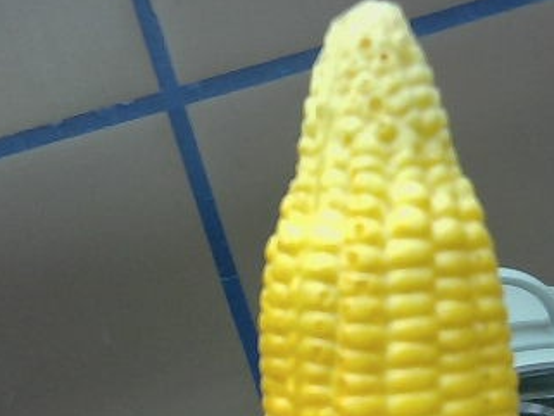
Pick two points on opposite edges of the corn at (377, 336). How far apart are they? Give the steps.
Actual size ≈ 4.1 cm
Edge pixels: (261, 342), (506, 331)
Apparent size = √((506 − 261)² + (342 − 331)²) = 245 px
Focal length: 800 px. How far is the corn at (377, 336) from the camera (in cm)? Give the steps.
Distance from the camera = focal length × actual size ÷ apparent size = 800 × 4.1 ÷ 245 = 13.4 cm
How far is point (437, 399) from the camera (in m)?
0.126
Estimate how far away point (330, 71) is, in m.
0.130
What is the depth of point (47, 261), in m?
0.420
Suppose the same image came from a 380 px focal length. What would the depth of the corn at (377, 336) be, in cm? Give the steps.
Distance from the camera = focal length × actual size ÷ apparent size = 380 × 4.1 ÷ 245 = 6.4 cm
